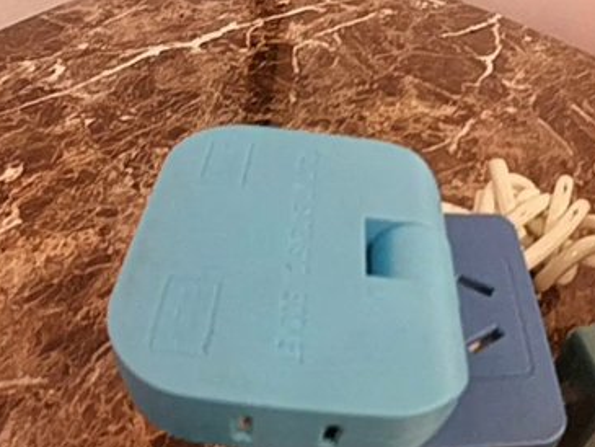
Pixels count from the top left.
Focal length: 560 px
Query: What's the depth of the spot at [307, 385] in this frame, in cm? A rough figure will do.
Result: From the viewpoint of this photo, the spot at [307, 385] is 7 centimeters away.
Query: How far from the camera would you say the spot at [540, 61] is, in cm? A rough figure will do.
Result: In this image, the depth of the spot at [540, 61] is roughly 44 centimeters.
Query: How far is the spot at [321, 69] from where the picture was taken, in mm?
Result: The range from the camera to the spot at [321, 69] is 371 millimeters.
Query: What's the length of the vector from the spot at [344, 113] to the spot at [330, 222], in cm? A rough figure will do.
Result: Taking depth into account, the spot at [344, 113] and the spot at [330, 222] are 24 centimeters apart.
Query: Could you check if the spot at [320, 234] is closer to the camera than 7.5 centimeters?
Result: no
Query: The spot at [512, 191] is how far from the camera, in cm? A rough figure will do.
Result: The z-distance from the camera to the spot at [512, 191] is 22 centimeters.
